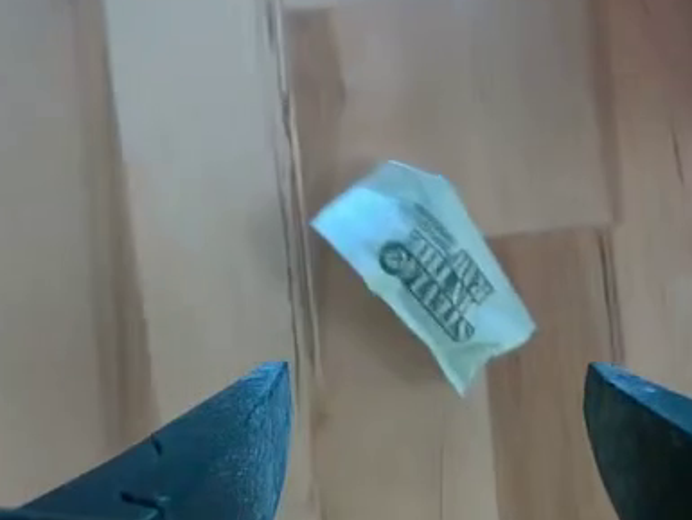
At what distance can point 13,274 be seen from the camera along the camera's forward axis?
15.1 centimetres

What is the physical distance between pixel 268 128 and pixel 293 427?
0.255ft

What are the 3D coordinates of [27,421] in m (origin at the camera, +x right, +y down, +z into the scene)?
(-0.080, 0.041, 0.152)

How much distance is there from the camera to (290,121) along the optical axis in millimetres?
153

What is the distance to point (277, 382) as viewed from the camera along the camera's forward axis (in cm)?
9.8

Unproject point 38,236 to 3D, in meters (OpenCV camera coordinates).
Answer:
(-0.076, -0.006, 0.151)

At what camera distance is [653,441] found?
0.260ft

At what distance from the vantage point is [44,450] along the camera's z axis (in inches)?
5.99

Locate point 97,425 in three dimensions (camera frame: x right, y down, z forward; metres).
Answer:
(-0.063, 0.042, 0.153)

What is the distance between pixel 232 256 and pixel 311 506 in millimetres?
70

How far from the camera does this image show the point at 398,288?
0.481ft

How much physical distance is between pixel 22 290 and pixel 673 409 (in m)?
0.146

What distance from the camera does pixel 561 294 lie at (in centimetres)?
15.7

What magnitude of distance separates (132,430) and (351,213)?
0.260ft

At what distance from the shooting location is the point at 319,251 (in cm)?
15.4

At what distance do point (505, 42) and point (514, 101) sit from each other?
0.016 m

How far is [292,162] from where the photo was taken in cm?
15.3
